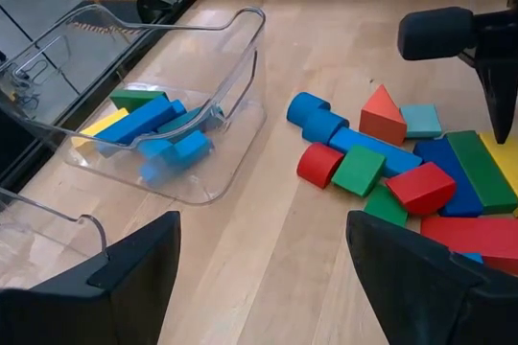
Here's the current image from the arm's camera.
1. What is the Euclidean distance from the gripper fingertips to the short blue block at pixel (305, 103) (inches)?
About 9 in.
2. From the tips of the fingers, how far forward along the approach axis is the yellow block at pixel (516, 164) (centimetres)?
About 13 cm.
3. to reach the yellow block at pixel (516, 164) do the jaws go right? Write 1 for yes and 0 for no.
1
